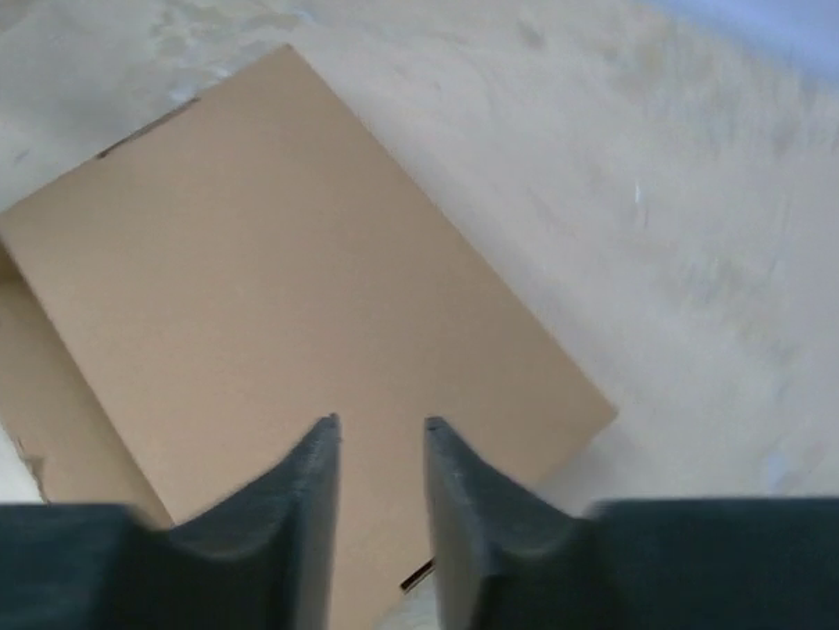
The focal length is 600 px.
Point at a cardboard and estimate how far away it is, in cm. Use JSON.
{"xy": [230, 289], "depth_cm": 28.3}
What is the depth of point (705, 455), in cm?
32.1
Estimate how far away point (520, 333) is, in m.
0.277
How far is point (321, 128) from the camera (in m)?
0.312
